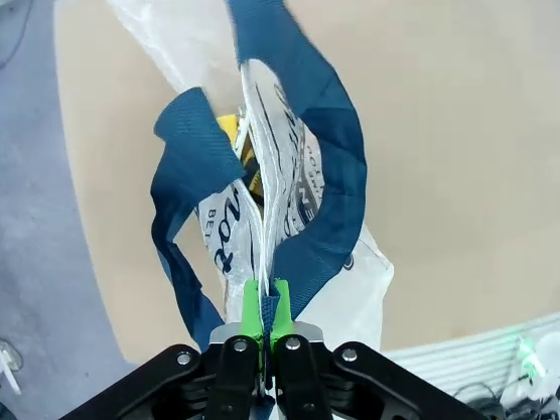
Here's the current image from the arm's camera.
Which one is farther, camera-wise: the spot at pixel (459,97) or the spot at pixel (3,184)?
The spot at pixel (3,184), it's more distant.

Report the point-to-point distance between the spot at pixel (84,252) and the spot at pixel (3,184). I need it in cm. Roughly is fine.
My estimate is 52 cm.

Distance, the spot at pixel (93,202) to the spot at pixel (85,222) in cm? Roughly is fine.
Close to 3 cm.

